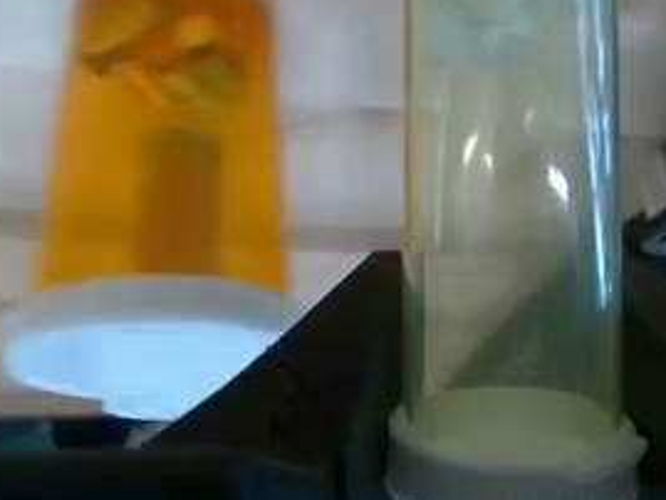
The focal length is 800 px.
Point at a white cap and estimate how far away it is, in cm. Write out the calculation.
Location: (511, 456)
Edges: (390, 458), (635, 468)
Apparent size = √((635 - 390)² + (468 - 458)²) = 245 px
Actual size ≈ 2.4 cm
Distance from the camera = focal length × actual size / apparent size = 800 × 2.4 / 245 = 7.8 cm
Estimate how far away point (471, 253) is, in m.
0.083
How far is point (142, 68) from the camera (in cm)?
14.2
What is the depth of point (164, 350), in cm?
12.5
